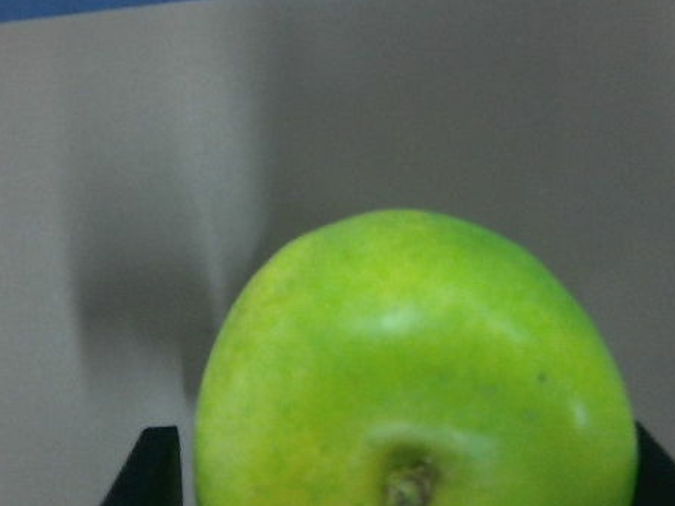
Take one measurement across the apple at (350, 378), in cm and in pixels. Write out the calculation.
Actual size ≈ 8.3 cm
Opposite edges: (204, 378), (620, 378)
Apparent size = 620 - 204 = 416 px
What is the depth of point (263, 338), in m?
0.129
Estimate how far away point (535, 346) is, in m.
0.125
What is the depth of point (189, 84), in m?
0.164
